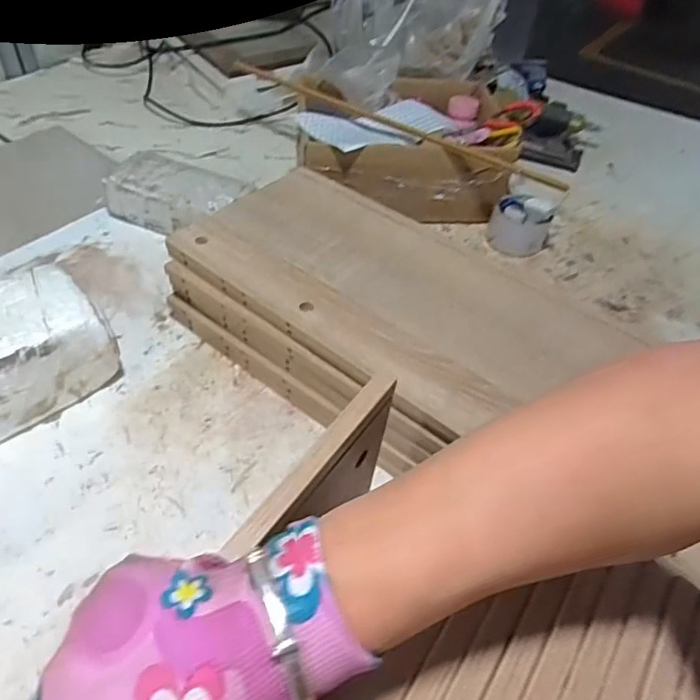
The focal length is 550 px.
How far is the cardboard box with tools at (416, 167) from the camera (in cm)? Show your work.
Edge pixels: (307, 169), (504, 170)
Real size: about 31.8 cm
Size in pixels = sqrt((504 - 307)^2 + (170 - 169)^2) = 197 px
Depth = focal length * real size / size in pixels = 550 * 31.8 / 197 = 88.8 cm
